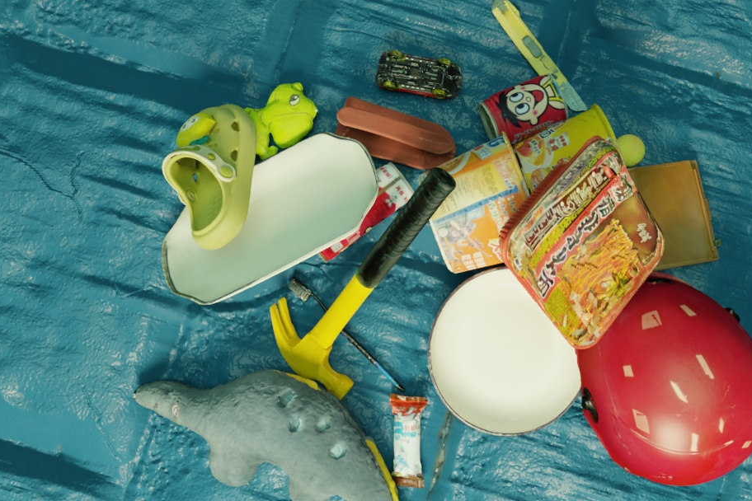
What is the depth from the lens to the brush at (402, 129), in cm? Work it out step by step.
Edges: (336, 117), (455, 155)
Actual span parallel to the image plane ≈ 14.9 cm
Apparent span = √((455 − 336)² + (155 − 117)²) = 125 px
Focal length ≈ 760 px
Distance from the camera = focal length × actual span / apparent span = 760 × 14.9 / 125 = 90.6 cm
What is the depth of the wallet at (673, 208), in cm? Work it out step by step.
Edges: (663, 163), (692, 265)
Actual span parallel to the image plane ≈ 13.1 cm
Apparent span = √((692 − 663)² + (265 − 163)²) = 106 px
Distance from the camera = focal length × actual span / apparent span = 760 × 13.1 / 106 = 93.9 cm
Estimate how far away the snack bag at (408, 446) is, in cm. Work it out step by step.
Edges: (408, 395), (404, 486)
Actual span parallel to the image plane ≈ 10.5 cm
Apparent span = √((408 − 404)² + (486 − 395)²) = 91 px
Distance from the camera = focal length × actual span / apparent span = 760 × 10.5 / 91 = 87.7 cm
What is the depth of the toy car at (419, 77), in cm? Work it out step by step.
Edges: (378, 67), (462, 82)
Actual span parallel to the image plane ≈ 10.6 cm
Apparent span = √((462 − 378)² + (82 − 67)²) = 85 px
Distance from the camera = focal length × actual span / apparent span = 760 × 10.6 / 85 = 94.8 cm
